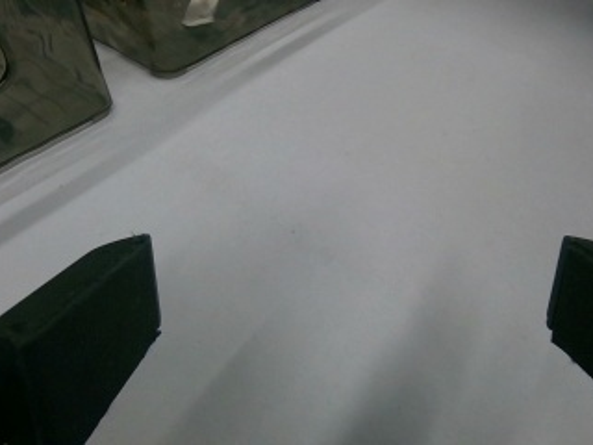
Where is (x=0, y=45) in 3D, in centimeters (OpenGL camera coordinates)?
(-9.9, 6.0, -13.9)

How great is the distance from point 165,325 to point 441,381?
9.0cm

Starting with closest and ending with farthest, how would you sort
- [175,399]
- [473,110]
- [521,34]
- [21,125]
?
[175,399] < [21,125] < [473,110] < [521,34]

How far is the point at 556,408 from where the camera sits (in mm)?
122

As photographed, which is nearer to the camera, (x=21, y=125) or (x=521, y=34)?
(x=21, y=125)

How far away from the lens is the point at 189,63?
0.213 metres

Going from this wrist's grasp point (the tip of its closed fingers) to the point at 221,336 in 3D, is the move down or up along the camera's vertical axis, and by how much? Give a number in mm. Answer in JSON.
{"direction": "down", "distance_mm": 29}

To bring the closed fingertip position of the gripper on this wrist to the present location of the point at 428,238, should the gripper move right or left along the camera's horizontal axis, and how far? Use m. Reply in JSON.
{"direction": "right", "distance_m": 0.038}

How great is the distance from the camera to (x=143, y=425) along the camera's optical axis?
0.113 m

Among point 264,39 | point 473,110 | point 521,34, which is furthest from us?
point 521,34

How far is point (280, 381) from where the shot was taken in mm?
123

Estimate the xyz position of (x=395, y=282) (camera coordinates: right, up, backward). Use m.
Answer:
(0.037, -0.022, -0.146)

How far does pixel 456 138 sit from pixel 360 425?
14.6 cm

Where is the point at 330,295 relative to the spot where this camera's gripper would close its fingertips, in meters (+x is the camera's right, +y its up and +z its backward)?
(-0.003, -0.018, -0.029)

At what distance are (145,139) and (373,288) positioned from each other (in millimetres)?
118

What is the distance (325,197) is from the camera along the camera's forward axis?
169 mm

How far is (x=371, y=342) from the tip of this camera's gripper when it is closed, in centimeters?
3.9

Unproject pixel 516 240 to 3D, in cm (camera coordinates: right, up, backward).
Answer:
(9.2, -0.7, -16.3)

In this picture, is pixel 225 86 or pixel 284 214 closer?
pixel 284 214

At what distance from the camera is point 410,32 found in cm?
26.5

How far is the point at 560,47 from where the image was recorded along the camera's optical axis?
272mm

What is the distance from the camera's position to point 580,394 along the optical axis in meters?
0.125

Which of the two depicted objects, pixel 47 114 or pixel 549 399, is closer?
pixel 549 399

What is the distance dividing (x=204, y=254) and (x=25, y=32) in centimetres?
9.9

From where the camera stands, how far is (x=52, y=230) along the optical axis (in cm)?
14.9

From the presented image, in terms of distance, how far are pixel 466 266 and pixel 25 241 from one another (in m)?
0.162

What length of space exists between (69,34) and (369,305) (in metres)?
0.150
